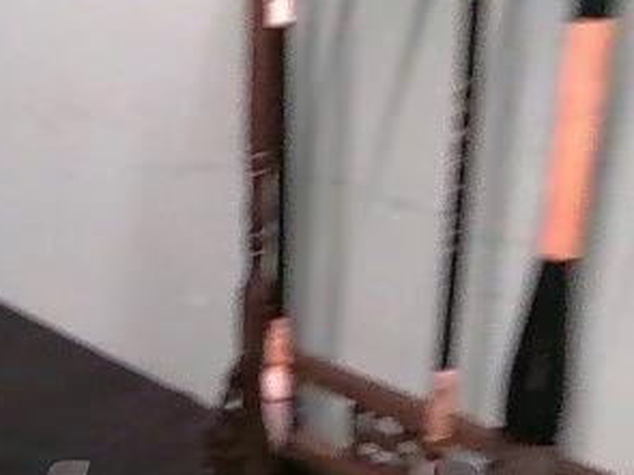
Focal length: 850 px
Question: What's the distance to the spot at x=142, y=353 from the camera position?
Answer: About 60.6 cm

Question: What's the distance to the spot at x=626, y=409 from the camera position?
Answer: About 38.6 cm

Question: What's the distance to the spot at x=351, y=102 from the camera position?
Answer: About 43.0 cm

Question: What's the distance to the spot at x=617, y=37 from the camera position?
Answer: About 34.1 cm

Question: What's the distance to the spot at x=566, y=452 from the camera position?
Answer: About 40.9 cm

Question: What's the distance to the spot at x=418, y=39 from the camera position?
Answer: About 39.8 cm

